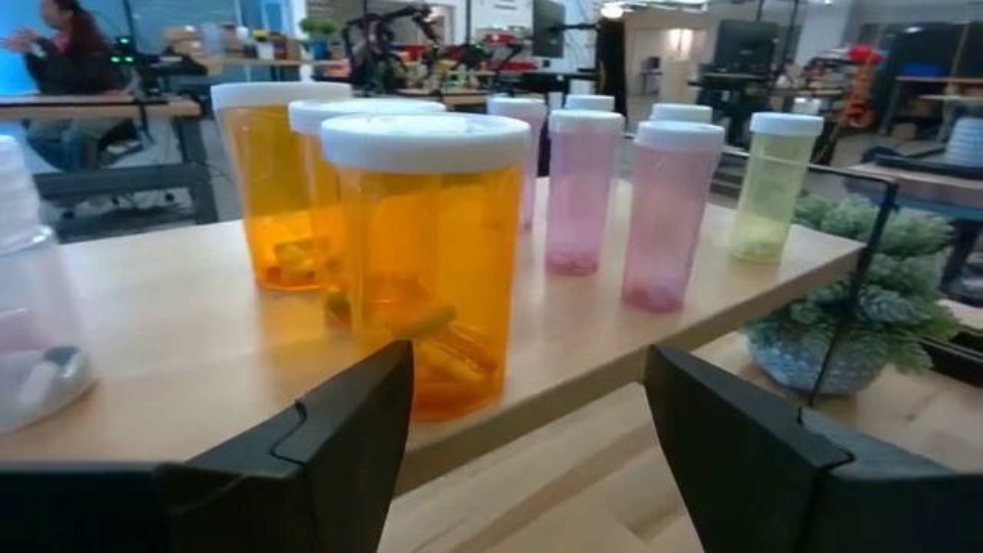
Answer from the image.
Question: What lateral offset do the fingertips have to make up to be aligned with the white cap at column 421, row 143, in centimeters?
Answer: I'd say 2.4 cm left.

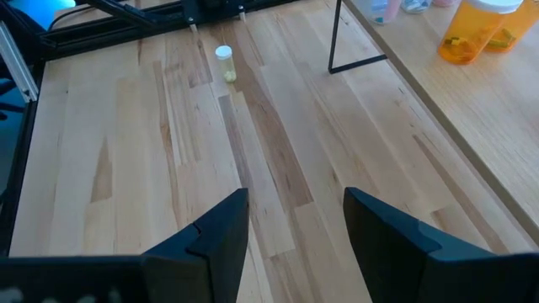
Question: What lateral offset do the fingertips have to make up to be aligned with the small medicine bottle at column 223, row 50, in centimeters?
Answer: I'd say 9.6 cm left.

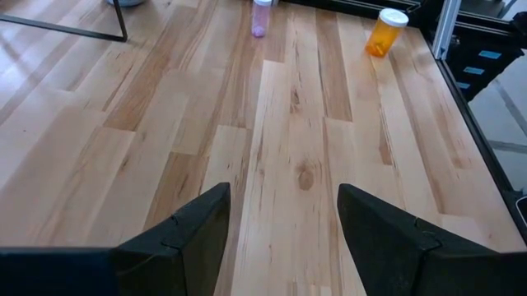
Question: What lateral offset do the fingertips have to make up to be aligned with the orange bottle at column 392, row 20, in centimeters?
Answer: I'd say 19.2 cm right.

